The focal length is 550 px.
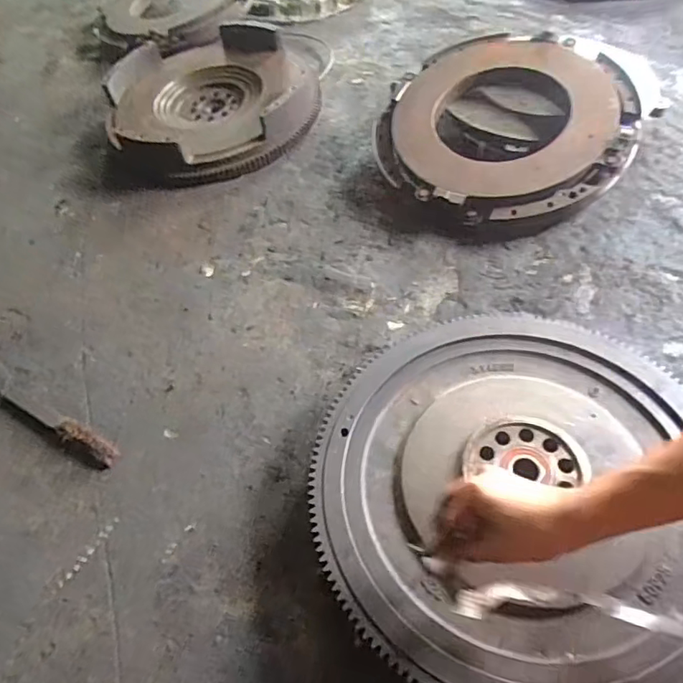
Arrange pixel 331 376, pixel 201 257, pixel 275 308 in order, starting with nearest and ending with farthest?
pixel 331 376 → pixel 275 308 → pixel 201 257

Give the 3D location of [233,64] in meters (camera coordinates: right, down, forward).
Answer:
(-0.248, -0.636, 1.276)

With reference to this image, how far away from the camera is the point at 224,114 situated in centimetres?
121.9

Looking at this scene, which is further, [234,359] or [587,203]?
[587,203]

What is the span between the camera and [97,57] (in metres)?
1.454

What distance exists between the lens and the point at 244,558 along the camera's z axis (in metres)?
0.655

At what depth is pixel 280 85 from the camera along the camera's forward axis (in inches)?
48.17

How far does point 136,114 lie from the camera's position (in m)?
1.218

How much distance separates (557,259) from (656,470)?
0.568 metres

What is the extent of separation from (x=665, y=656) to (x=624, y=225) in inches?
26.42

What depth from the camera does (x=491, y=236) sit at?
0.944 meters

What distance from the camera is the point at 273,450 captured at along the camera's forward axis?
2.436ft

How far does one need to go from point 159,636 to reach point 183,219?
28.47 inches

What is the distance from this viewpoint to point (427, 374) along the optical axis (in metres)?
0.736

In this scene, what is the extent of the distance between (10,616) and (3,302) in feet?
1.772

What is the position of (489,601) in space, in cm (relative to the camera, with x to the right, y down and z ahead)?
(14.2, 24.9, 53.2)

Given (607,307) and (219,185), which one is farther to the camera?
(219,185)

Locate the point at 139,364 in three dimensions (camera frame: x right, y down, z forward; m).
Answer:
(-0.313, 0.035, 0.859)

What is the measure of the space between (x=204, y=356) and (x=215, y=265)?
0.199 meters

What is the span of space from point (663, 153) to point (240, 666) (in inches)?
43.00

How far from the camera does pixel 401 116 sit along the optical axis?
3.491ft

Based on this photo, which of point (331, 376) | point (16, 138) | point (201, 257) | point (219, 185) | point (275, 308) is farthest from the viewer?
point (16, 138)

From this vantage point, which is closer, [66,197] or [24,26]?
[66,197]
